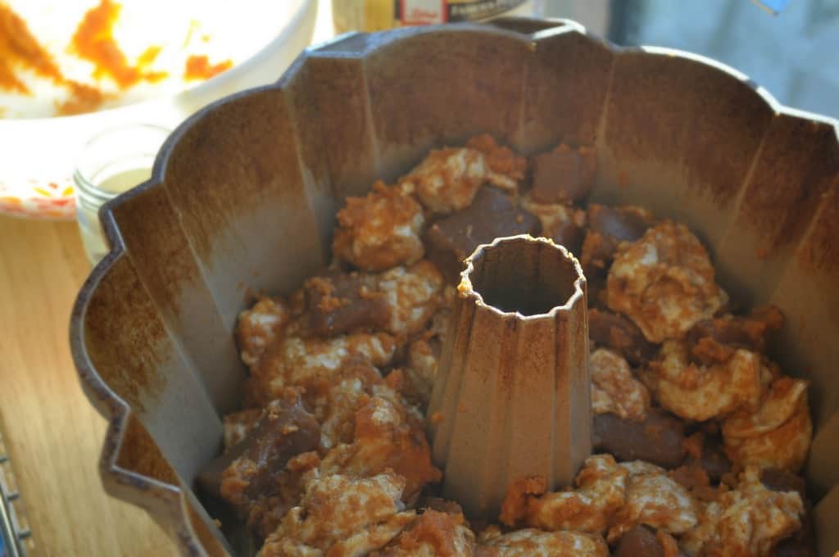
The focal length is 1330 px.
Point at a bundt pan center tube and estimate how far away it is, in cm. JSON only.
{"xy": [513, 376], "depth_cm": 37.8}
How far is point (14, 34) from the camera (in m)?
0.549
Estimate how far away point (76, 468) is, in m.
0.468
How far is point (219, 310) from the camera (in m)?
0.424
